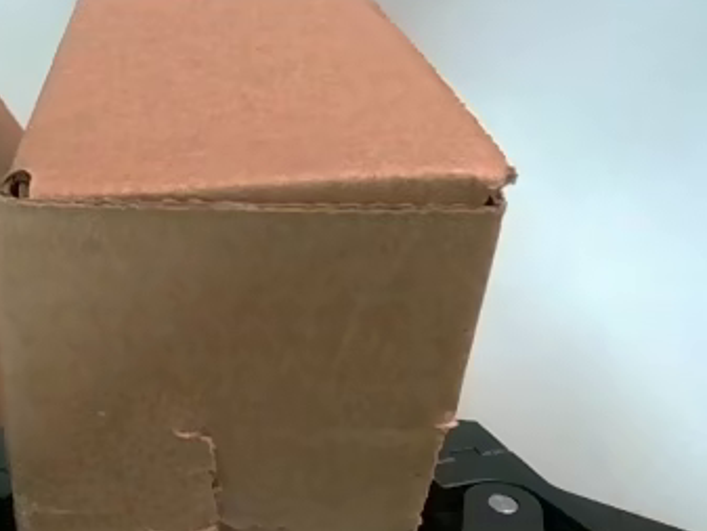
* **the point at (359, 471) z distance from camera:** 11.5 centimetres.
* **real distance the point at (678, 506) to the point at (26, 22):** 35.0 centimetres.
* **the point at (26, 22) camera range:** 37.3 centimetres.
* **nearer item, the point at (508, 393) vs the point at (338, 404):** The point at (338, 404).
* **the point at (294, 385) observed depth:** 10.7 centimetres.
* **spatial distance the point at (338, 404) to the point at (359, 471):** 1.1 centimetres.
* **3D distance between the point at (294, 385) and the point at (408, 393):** 1.3 centimetres.
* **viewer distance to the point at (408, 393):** 11.0 centimetres.
